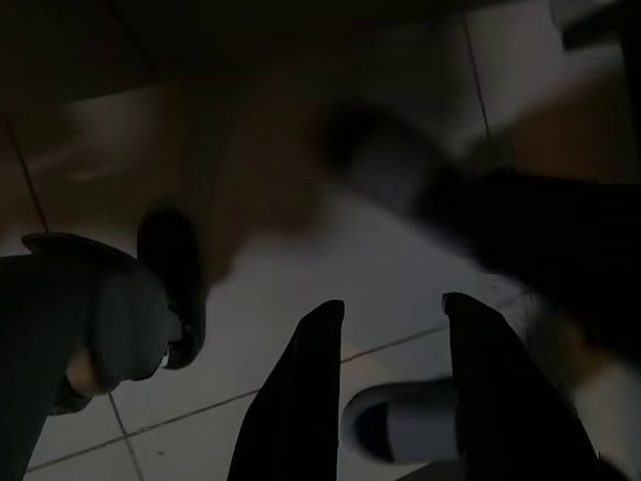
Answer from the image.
Q: Camera distance of the spot at pixel (392,317)? [millimeters] Leave out the unit.
A: 650
Q: Looking at this photo, what's the depth of the spot at pixel (409,420)? [millimeters] Leave out the unit.
A: 635
Q: Estimate the camera's range to the spot at pixel (158,476). [millimeters] Leave out the unit.
A: 635
Q: Estimate, in the real 3D scene, the distance from the spot at pixel (392,470) to the spot at pixel (371,213). [millimeters] Leave out the unit.
A: 347
Q: The spot at pixel (392,317) from the spot at pixel (158,476), distance? [millimeters] Leave out the unit.
A: 341
Q: Could you check if the spot at pixel (583,63) is closer to the camera than 1200 millimeters?
A: yes
Q: Please tell me the depth of the spot at pixel (477,137) as seen from the camera. [millimeters] Leave out the unit.
A: 632
